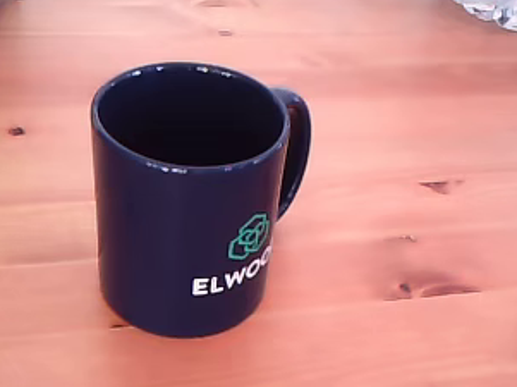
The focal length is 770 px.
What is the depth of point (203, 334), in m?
0.353
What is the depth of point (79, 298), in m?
0.364
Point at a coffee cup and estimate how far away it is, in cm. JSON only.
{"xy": [194, 198], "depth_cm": 29.6}
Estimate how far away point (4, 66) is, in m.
0.508
